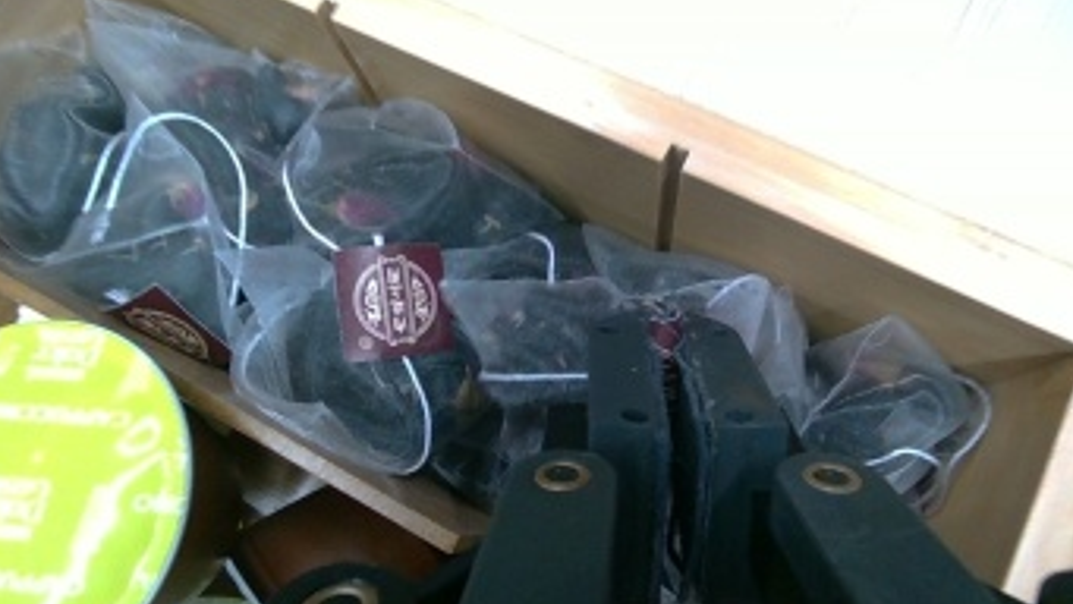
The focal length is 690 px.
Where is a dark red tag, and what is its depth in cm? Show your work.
Position in the image: (391, 303)
Endpoints: (387, 248), (399, 357)
Apparent size = sqrt((399 - 387)**2 + (357 - 248)**2) = 110 px
Physical size ~ 2.0 cm
Depth = focal length * physical size / apparent size = 690 * 2.0 / 110 = 12.5 cm
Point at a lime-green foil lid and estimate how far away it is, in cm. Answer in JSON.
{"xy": [61, 432], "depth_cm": 9.5}
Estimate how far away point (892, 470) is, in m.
0.120
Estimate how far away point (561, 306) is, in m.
0.112
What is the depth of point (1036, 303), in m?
0.102
